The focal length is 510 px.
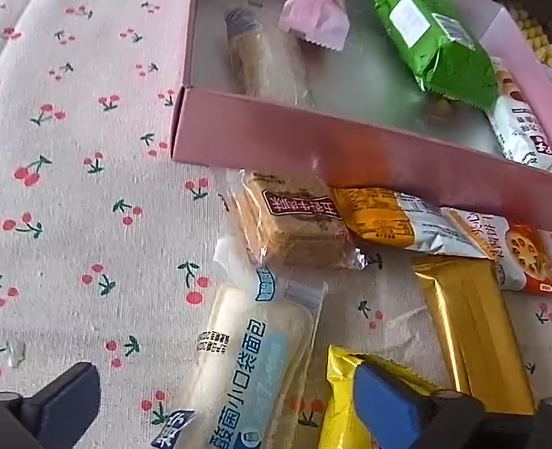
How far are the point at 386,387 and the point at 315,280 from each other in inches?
3.83

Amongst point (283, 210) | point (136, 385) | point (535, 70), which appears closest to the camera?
point (136, 385)

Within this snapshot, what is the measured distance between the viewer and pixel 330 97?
0.29m

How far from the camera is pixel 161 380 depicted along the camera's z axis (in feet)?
0.56

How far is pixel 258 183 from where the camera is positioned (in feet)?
0.65

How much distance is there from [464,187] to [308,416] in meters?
0.14

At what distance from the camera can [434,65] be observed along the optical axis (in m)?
0.29

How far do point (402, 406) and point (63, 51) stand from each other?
246 millimetres

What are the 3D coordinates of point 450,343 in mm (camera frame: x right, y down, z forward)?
(74, 48, 197)

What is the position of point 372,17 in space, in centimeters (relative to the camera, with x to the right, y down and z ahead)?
(7.5, -15.7, 35.6)

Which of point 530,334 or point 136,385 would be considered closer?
point 136,385

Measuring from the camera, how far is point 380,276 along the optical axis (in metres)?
0.23

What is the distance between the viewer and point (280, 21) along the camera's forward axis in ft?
0.89

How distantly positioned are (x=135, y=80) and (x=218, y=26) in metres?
0.07

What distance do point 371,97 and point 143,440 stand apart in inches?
9.10

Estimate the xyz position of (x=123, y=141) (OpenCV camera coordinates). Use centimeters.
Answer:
(-7.0, -3.9, 22.5)

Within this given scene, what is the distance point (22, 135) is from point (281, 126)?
12.0cm

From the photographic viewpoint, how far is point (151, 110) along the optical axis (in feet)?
0.79

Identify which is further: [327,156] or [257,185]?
[327,156]

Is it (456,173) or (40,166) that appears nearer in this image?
(40,166)

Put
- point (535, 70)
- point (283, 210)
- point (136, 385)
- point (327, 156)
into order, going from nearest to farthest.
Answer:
point (136, 385)
point (283, 210)
point (327, 156)
point (535, 70)

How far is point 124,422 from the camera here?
0.16 metres

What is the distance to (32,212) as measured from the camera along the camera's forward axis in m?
0.19
